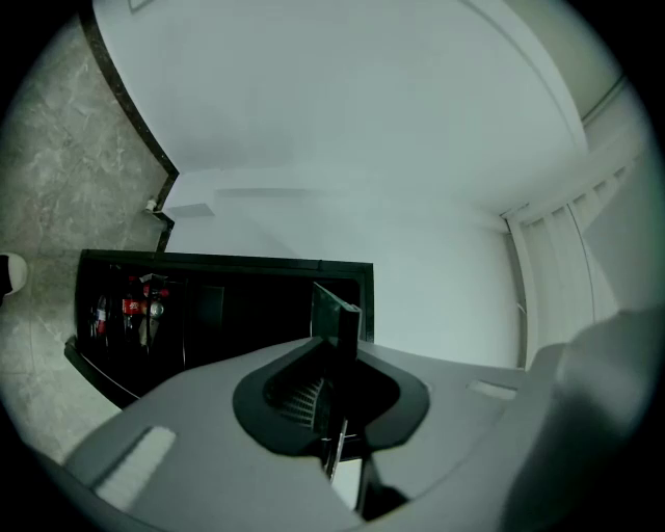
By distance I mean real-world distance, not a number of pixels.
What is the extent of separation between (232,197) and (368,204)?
0.732 meters

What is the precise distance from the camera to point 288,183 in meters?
0.732

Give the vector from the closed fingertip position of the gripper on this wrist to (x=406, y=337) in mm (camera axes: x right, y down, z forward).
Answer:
(365, 314, 586)

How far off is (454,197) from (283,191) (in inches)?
44.52

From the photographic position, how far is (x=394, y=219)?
0.828 m

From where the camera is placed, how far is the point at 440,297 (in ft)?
2.558

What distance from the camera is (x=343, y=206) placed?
791mm

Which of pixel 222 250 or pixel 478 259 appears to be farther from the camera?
pixel 478 259

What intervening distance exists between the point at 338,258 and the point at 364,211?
30.1cm

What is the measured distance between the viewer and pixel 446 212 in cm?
91.9

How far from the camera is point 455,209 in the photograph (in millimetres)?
948

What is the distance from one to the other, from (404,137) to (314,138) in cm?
41.0

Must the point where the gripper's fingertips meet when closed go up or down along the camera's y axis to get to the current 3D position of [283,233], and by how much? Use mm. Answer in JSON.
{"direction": "up", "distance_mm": 198}

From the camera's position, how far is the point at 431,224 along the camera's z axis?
87.3cm

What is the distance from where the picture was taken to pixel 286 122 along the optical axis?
0.504m

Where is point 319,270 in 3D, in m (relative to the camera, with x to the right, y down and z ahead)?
(-0.024, 0.013, 0.300)

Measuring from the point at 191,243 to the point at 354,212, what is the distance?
33.80 inches

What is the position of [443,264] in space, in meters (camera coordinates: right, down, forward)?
(0.671, 0.004, 0.830)

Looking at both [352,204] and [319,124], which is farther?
[352,204]

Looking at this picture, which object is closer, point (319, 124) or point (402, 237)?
point (319, 124)

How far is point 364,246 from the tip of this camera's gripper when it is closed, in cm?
68.7

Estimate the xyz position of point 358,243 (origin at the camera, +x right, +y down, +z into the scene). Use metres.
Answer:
(0.134, -0.100, 0.765)

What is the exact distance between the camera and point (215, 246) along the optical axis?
0.652m

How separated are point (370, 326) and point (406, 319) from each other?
54.0cm

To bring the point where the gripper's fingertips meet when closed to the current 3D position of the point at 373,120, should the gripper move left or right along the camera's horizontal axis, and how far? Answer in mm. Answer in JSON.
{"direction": "right", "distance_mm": 164}
